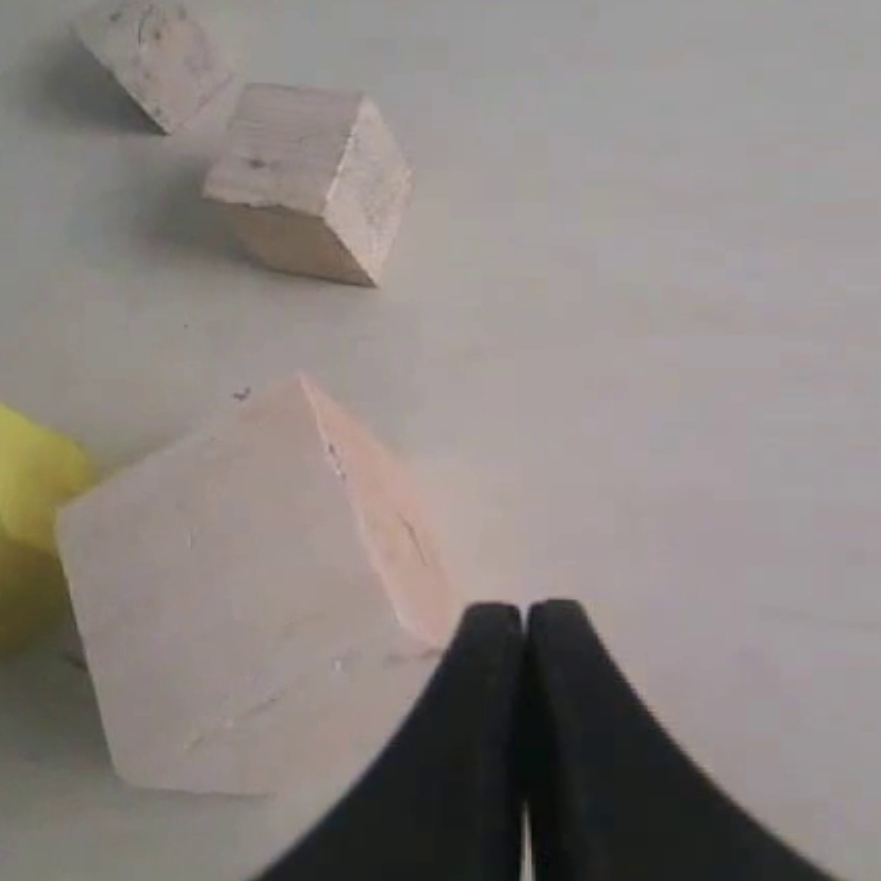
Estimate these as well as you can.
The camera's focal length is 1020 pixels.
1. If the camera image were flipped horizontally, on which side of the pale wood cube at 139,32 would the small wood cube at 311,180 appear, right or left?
Left.
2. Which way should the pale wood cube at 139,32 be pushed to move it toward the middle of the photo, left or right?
Right.
